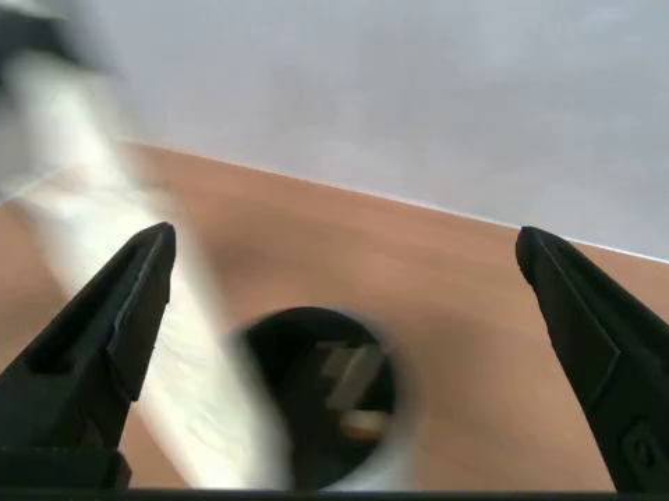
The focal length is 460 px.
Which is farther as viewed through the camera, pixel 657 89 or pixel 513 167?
pixel 513 167

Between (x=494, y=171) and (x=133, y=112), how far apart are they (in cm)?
83.0

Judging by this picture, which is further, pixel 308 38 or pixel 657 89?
pixel 308 38

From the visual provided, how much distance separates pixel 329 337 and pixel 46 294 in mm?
592

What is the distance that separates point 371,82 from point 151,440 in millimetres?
579

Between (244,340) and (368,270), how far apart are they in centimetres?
36.1

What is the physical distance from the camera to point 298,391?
12.02 inches

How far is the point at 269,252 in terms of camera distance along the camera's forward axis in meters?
0.734

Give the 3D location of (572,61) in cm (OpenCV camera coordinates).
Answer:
(28.7, -22.9, 55.9)

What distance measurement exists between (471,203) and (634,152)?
0.233m

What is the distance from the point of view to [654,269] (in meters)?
0.637

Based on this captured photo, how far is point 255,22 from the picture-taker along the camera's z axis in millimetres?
736

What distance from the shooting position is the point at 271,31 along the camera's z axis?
0.734 metres

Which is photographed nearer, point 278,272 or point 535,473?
point 535,473

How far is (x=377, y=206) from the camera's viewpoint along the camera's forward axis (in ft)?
2.651

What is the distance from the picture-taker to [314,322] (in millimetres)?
348

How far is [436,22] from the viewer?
23.79 inches

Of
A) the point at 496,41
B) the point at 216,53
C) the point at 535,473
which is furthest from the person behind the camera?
the point at 216,53

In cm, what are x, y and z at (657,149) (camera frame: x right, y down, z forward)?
(40.1, -12.6, 57.7)

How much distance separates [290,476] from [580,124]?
56.6 centimetres

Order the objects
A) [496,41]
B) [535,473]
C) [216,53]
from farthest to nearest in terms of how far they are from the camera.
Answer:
[216,53] > [496,41] > [535,473]

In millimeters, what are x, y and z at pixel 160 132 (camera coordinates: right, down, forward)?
(-409, -278, 1049)

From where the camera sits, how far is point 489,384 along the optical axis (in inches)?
20.51
